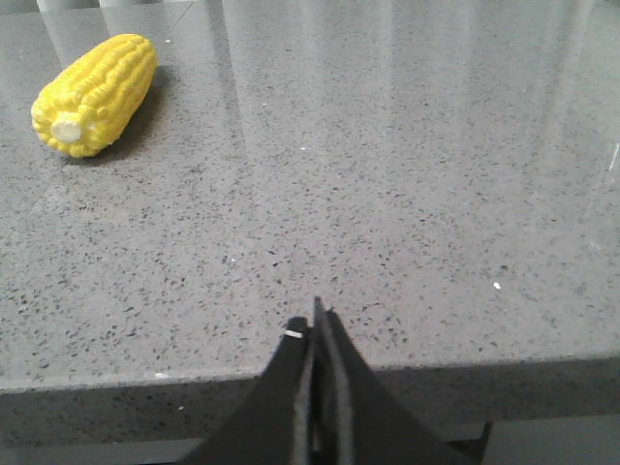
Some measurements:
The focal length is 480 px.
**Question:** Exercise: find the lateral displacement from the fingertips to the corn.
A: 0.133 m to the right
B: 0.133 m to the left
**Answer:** B

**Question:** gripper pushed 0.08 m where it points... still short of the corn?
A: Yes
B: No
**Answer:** A

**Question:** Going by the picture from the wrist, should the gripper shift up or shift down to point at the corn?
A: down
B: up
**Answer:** B

